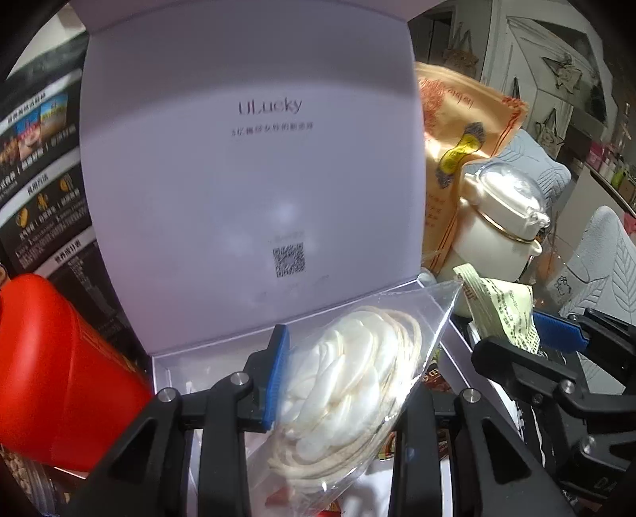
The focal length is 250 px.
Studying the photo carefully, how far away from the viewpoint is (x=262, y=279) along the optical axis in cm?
14.3

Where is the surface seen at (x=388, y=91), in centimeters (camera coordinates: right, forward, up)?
(4.7, 12.5, 11.7)

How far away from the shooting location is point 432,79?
0.151 meters

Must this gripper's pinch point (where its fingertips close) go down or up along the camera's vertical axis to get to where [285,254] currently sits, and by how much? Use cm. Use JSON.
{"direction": "up", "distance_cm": 4.3}

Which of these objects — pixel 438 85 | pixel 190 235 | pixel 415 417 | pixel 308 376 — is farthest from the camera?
pixel 438 85

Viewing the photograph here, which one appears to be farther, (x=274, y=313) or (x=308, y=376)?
(x=274, y=313)

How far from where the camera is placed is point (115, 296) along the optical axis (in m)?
0.110

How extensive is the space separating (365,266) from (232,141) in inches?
4.66

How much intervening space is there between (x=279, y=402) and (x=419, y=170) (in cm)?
16.8

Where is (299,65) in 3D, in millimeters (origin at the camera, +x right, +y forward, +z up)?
(-9, 101, 113)

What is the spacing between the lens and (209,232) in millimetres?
120

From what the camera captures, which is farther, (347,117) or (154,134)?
(347,117)

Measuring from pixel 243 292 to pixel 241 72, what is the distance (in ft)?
0.415

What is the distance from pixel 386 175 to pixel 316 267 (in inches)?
3.01

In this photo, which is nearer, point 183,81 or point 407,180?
point 183,81

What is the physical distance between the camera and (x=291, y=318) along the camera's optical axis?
0.537ft

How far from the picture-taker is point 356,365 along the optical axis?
2.89 inches

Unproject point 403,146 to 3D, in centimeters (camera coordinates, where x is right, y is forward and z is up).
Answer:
(5.9, 14.4, 8.4)

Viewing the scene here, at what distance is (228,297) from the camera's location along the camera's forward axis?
139 mm

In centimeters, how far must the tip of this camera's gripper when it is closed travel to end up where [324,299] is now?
4.0

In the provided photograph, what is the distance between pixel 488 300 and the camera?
85mm

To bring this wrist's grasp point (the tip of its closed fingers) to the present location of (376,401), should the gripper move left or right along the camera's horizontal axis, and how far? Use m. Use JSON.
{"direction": "right", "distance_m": 0.018}

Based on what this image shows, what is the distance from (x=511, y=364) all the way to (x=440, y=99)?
20.1cm

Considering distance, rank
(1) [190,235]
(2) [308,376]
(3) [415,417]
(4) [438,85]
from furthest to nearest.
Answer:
(4) [438,85], (1) [190,235], (2) [308,376], (3) [415,417]

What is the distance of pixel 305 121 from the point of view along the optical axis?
11.6 centimetres

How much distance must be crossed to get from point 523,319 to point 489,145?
13.1 cm

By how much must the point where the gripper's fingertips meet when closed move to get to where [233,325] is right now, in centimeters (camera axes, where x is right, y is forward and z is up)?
(-5.3, 1.8, -0.1)
